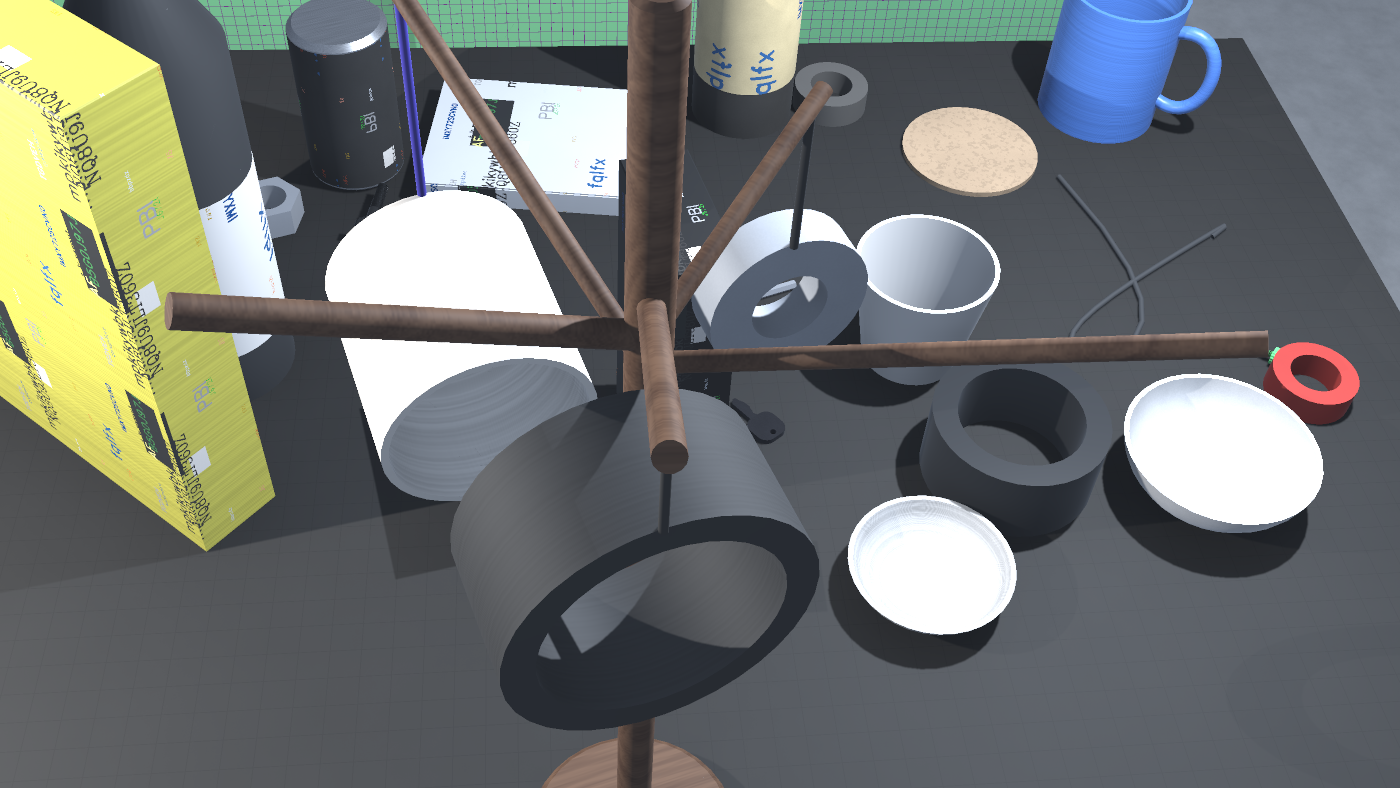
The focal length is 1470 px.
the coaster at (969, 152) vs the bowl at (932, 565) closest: bowl
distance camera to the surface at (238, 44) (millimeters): 1423
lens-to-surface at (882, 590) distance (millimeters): 831
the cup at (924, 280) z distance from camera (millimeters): 963
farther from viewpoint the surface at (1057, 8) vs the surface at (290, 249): surface at (1057, 8)
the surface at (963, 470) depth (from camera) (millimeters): 846
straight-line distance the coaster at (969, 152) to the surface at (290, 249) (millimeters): 497
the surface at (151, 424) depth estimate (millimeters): 760
